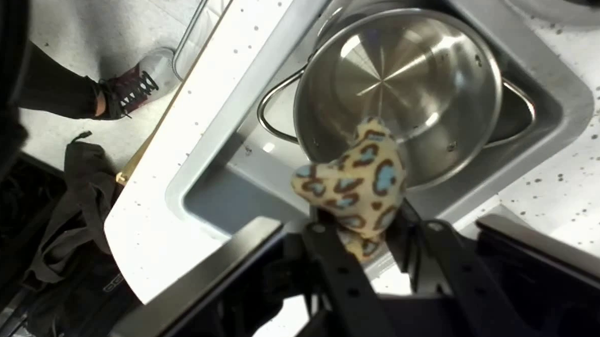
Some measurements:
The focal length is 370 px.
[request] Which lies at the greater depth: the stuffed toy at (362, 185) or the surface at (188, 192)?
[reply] The surface at (188, 192) sits farther back.
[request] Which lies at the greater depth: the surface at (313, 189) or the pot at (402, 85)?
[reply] The pot at (402, 85) sits farther back.
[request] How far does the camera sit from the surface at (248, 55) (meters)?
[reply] I'd estimate 0.228 m.
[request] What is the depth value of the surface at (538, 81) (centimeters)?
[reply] Close to 21.4 cm.
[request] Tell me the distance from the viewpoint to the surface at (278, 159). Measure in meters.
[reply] Estimated at 0.348 m.
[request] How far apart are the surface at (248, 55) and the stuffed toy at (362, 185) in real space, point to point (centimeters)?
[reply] Best guess: 13.2 cm.
